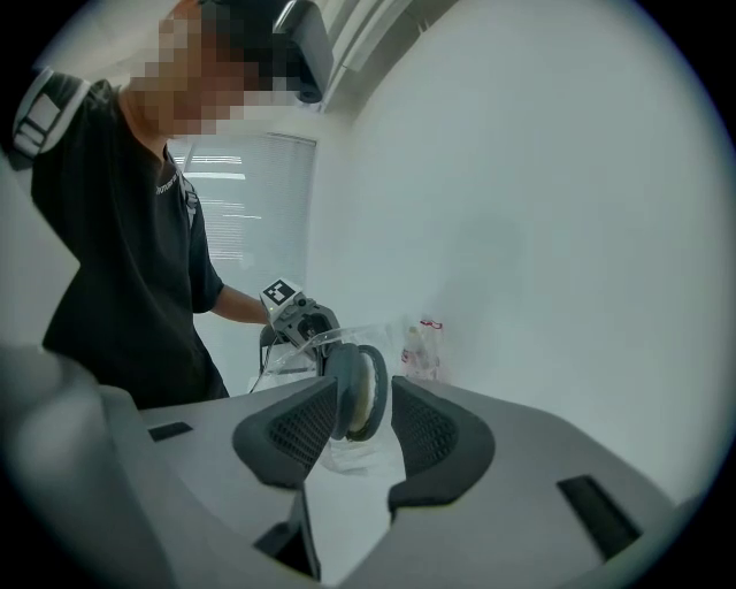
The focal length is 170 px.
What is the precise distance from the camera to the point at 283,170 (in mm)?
1198

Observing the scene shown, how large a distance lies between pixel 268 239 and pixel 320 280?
53.0 centimetres

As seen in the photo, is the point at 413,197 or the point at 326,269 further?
the point at 326,269

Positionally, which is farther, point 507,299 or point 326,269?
point 326,269

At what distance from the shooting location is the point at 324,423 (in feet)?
0.290

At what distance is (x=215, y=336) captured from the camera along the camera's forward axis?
1103 millimetres

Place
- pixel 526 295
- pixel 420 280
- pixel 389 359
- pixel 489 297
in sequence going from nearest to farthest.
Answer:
pixel 526 295 → pixel 489 297 → pixel 420 280 → pixel 389 359

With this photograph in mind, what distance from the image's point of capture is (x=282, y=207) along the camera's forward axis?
125.3cm

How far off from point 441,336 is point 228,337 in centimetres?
149.5

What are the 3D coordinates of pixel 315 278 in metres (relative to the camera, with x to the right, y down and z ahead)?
(-0.407, -0.099, 1.379)

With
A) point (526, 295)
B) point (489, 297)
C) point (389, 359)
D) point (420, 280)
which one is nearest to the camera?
point (526, 295)

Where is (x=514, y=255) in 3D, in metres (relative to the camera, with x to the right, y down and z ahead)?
(0.330, -0.078, 0.313)

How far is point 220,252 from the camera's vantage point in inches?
43.07

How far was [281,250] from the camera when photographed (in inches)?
51.37

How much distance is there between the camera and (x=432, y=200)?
0.516 metres

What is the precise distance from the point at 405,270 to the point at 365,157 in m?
0.796

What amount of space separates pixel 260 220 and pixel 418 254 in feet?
4.137

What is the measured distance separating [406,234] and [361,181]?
554 mm

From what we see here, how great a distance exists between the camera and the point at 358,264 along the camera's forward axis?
2.965 feet

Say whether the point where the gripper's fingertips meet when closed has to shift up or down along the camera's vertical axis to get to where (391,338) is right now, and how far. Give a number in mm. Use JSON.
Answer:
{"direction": "down", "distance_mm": 141}

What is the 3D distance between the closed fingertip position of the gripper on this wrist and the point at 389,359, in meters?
0.647

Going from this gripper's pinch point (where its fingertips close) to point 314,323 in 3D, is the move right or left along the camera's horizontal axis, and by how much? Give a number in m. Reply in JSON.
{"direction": "left", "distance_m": 0.102}

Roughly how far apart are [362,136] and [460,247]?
106.6cm

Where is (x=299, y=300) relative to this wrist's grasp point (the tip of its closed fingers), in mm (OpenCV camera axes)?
(-131, -33, 241)

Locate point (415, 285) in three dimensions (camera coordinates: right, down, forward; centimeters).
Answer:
(17.3, -1.8, 58.8)

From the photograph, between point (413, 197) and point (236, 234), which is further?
point (236, 234)

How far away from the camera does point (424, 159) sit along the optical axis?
1.743ft
